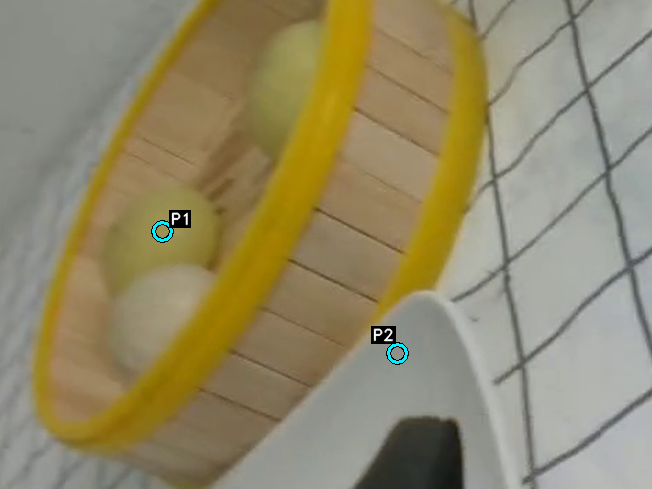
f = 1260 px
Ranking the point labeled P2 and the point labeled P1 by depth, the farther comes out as the point labeled P1.
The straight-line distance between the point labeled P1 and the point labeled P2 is 17 cm.
